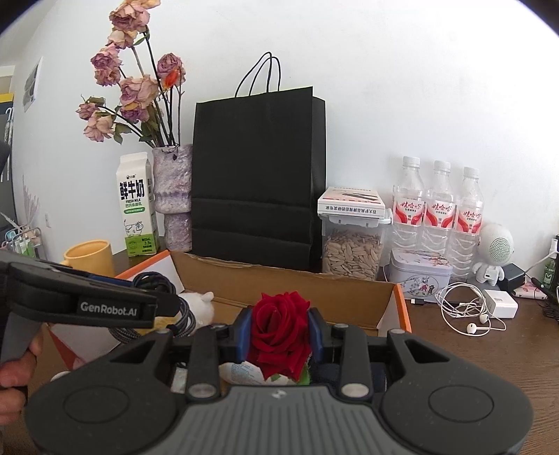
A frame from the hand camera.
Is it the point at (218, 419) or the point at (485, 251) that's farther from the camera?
The point at (485, 251)
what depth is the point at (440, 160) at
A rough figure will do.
39 centimeters
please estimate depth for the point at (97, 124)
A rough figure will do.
40 centimeters
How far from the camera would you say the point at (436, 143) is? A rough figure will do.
40 centimeters
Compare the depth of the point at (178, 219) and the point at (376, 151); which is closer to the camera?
The point at (376, 151)
